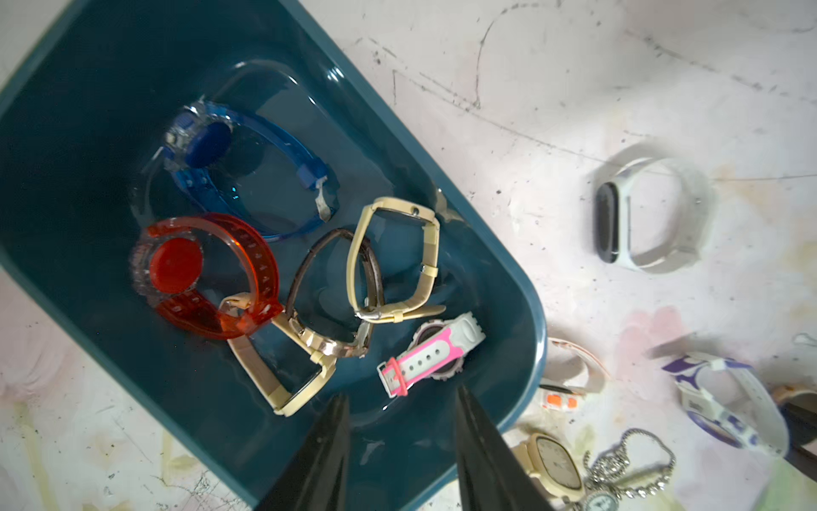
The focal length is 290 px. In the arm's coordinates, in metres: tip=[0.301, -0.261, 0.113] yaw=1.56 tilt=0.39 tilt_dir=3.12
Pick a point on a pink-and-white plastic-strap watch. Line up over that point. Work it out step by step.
Pink-and-white plastic-strap watch: pixel (430, 352)
Going straight down, the gripper lands at: (402, 318)
Error right in the image: about 0.015 m
Error up in the image: about -0.005 m
Image right, in the arm's axes = (cos(yaw), sin(yaw)) = (cos(1.56), sin(1.56)) = (0.011, 1.000)
Image up, in the arm's axes = (-sin(yaw), cos(yaw)) = (-1.000, 0.011)
Move = error right * image right + error up * image up = 0.015 * (0.011, 1.000) + (-0.005) * (-1.000, 0.011) = (0.005, 0.015) m
New position = tip + move = (0.301, -0.261) + (0.005, 0.015) = (0.306, -0.246) m
Length of the move = sqrt(0.005^2 + 0.015^2) = 0.016 m
Lined up before moving (within 0.02 m)? 0.016 < 0.02, so yes
